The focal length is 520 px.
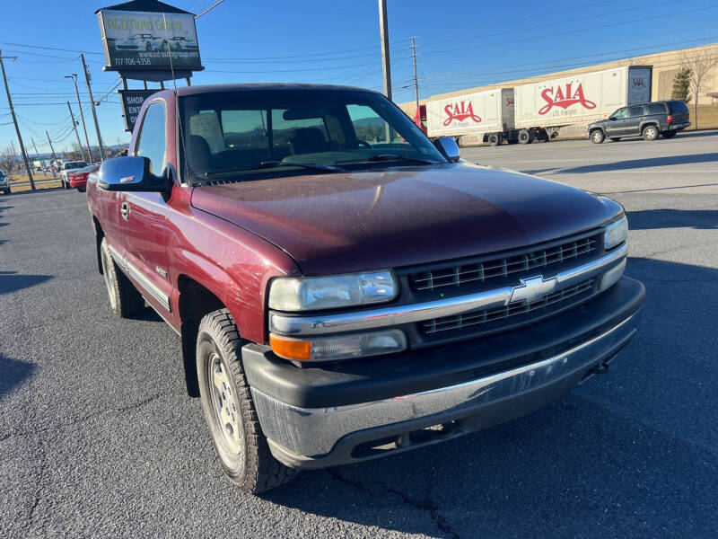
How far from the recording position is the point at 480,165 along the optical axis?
338cm

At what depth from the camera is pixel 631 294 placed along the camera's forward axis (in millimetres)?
2498

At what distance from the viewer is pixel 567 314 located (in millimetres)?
2248

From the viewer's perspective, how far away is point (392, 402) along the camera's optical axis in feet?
5.84

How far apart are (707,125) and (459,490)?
46.6 m

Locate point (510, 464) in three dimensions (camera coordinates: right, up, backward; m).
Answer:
(0.72, -0.93, -2.48)

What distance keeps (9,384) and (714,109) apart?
63.3 meters

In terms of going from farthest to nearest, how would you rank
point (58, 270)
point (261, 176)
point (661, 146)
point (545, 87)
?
point (545, 87) > point (661, 146) > point (58, 270) > point (261, 176)

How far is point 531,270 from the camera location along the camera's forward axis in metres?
2.05

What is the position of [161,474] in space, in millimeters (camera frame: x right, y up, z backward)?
(-975, -1010, -2576)

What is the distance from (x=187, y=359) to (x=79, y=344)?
7.20ft

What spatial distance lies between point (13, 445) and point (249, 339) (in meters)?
1.93

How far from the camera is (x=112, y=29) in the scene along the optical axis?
28812 mm

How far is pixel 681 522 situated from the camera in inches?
81.1

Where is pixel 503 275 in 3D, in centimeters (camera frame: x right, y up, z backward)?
(55, -2, -198)

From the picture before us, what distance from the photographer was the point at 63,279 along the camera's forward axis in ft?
22.4

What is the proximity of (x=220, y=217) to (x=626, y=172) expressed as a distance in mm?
13109

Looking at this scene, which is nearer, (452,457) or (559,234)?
(559,234)

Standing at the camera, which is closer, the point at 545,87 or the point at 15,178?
the point at 545,87

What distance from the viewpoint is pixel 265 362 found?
6.17 ft

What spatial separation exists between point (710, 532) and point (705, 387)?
1.26 m

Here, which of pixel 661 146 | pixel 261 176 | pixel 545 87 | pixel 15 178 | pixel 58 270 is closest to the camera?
pixel 261 176

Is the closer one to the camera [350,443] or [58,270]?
[350,443]
